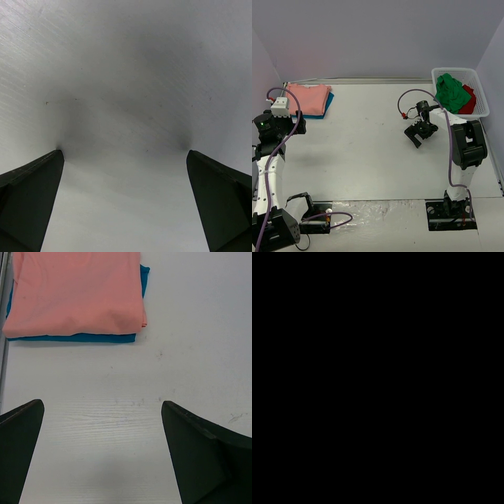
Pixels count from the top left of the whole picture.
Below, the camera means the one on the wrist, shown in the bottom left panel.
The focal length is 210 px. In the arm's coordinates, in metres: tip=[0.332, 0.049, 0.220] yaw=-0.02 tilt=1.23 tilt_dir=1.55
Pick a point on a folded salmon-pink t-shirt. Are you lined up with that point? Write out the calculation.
Folded salmon-pink t-shirt: pixel (75, 294)
Where the gripper would land if it went straight down: (106, 433)
Gap right in the image ≈ -0.053 m
Gap up in the image ≈ 0.219 m
Image right, in the arm's axes = (cos(yaw), sin(yaw)) = (cos(-0.02), sin(-0.02)) = (1.000, -0.020)
Image up, in the arm's axes = (-sin(yaw), cos(yaw)) = (0.020, 1.000)
Move = gap right × image right + gap up × image up = -0.053 × (1.000, -0.020) + 0.219 × (0.020, 1.000) = (-0.049, 0.220) m
Goal = tip + move = (0.332, 0.049) + (-0.049, 0.220) = (0.283, 0.269) m
Length of the move = √((-0.049)² + 0.220²) = 0.225 m
Lined up (within 0.02 m)? 0.225 ≥ 0.02, so no
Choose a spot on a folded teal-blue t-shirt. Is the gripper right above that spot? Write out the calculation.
Folded teal-blue t-shirt: pixel (75, 337)
Where the gripper would land if it went straight down: (106, 433)
Gap right in the image ≈ -0.057 m
Gap up in the image ≈ 0.166 m
Image right, in the arm's axes = (cos(yaw), sin(yaw)) = (cos(-0.02), sin(-0.02)) = (1.000, -0.020)
Image up, in the arm's axes = (-sin(yaw), cos(yaw)) = (0.020, 1.000)
Move = gap right × image right + gap up × image up = -0.057 × (1.000, -0.020) + 0.166 × (0.020, 1.000) = (-0.054, 0.167) m
Goal = tip + move = (0.332, 0.049) + (-0.054, 0.167) = (0.278, 0.216) m
Length of the move = √((-0.054)² + 0.167²) = 0.176 m
Lined up (within 0.02 m)? 0.176 ≥ 0.02, so no
